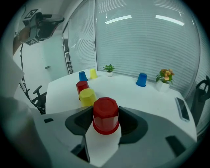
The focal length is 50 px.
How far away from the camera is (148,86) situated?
278 millimetres

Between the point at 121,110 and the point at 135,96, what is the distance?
184 millimetres

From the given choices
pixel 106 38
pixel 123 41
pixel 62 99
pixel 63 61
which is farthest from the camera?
pixel 63 61

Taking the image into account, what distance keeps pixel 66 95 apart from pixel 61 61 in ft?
7.76

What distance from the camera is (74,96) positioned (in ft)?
0.77

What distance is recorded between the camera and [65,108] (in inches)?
6.54

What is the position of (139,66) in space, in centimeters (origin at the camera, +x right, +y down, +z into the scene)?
(28.5, -13.9, 35.3)

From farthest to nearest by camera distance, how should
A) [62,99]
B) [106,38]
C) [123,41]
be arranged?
1. [106,38]
2. [123,41]
3. [62,99]

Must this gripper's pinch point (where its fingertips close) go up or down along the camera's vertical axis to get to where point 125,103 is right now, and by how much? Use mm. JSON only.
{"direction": "down", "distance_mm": 30}

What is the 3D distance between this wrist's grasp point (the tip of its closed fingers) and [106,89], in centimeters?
17.9

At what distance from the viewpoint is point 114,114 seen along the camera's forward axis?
0.236ft

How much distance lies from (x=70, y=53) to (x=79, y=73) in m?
1.27

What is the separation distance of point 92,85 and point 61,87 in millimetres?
259

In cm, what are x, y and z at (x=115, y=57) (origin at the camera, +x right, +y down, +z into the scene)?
(9.9, -25.9, 45.1)

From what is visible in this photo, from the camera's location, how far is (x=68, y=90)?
0.28 meters

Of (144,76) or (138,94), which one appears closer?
(138,94)

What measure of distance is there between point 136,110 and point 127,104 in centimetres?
13.7

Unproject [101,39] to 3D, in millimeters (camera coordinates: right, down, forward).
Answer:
(-44, -489, 446)

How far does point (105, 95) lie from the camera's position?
24.0 centimetres

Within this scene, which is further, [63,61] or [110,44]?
[63,61]

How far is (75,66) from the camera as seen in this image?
1.11 meters

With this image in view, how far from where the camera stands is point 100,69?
0.64m

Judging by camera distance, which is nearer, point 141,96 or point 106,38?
point 141,96

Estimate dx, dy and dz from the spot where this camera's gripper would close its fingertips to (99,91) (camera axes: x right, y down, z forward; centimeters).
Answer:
(-2.4, -0.9, 16.5)

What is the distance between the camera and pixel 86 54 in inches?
26.60

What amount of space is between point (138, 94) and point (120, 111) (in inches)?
8.22

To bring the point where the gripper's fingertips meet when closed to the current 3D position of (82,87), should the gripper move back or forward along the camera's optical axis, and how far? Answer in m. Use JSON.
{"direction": "forward", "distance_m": 0.079}
